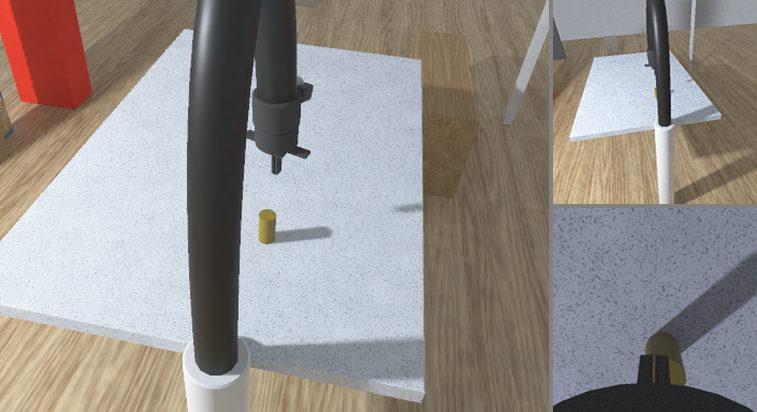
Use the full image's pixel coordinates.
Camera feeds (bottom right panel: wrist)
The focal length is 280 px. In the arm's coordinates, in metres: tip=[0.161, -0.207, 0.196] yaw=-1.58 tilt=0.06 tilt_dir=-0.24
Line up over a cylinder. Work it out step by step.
Cylinder: at (670, 349)
Spot straight below the gripper: (653, 305)
Error right in the picture ≈ 0.013 m
Error up in the picture ≈ -0.024 m
Picture right, in the arm's axes = (cos(yaw), sin(yaw)) = (cos(-1.58), sin(-1.58)) = (-0.009, -1.000)
Picture up, in the arm's axes = (-sin(yaw), cos(yaw)) = (1.000, -0.009)
Move = error right · picture right + error up · picture up = 0.013 · (-0.009, -1.000) + (-0.024) · (1.000, -0.009) = (-0.024, -0.013) m
Target = tip + move = (0.161, -0.207) + (-0.024, -0.013) = (0.137, -0.220) m
Distance to move = √((-0.024)² + (-0.013)²) = 0.027 m
Lined up already (within 0.02 m)? 0.027 ≥ 0.02, so no
